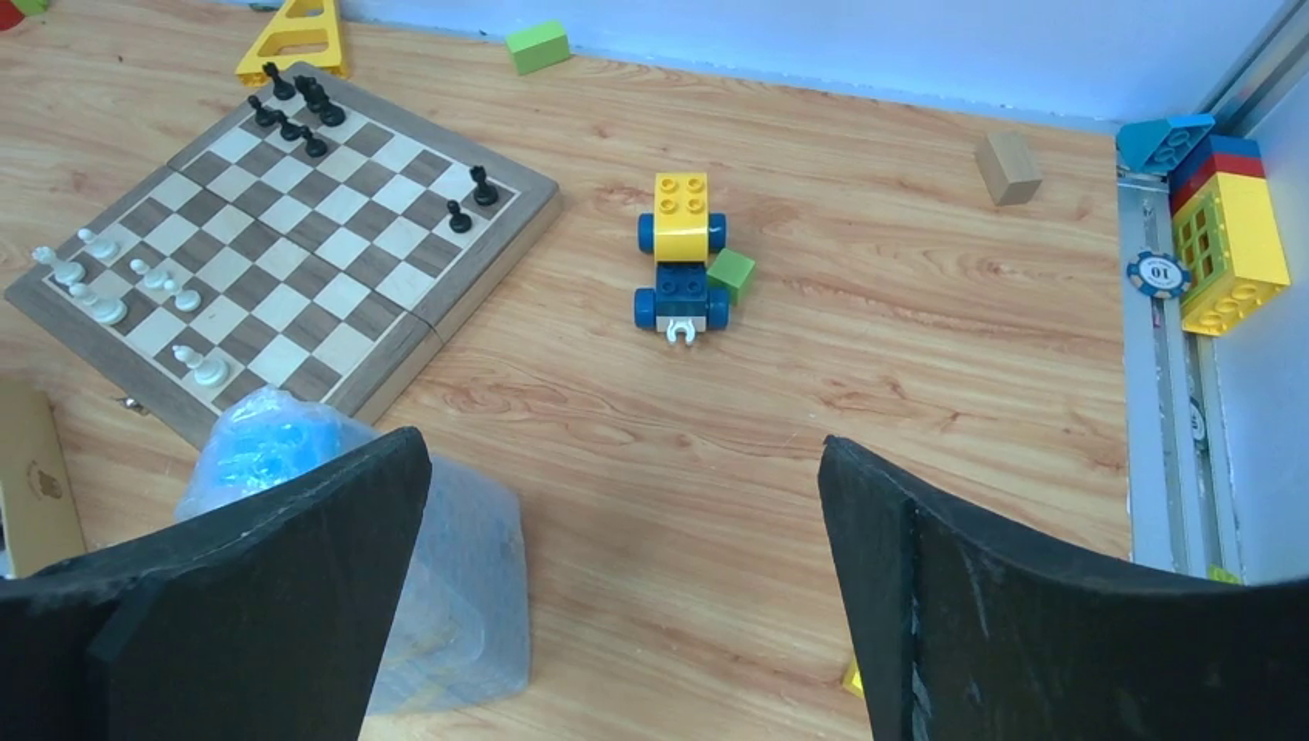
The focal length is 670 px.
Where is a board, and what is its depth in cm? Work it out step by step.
Position in the image: (324, 261)
Edges: (147, 408), (405, 111)
Span in pixels = √((405 - 147)² + (408 - 111)²) = 393 px
Physical span ≈ 28.5 cm
Depth = focal length · physical span / span in pixels = 670 · 28.5 / 393 = 48.6 cm
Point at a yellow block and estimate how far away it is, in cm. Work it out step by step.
Position in the image: (679, 186)
Edges: (681, 173), (681, 261)
Span in pixels = 261 - 173 = 88 px
Physical span ≈ 5.5 cm
Depth = focal length · physical span / span in pixels = 670 · 5.5 / 88 = 41.9 cm
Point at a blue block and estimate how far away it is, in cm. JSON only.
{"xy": [1156, 142], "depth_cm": 49.8}
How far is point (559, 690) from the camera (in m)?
0.35
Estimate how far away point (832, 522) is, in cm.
13.8
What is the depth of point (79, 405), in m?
0.45
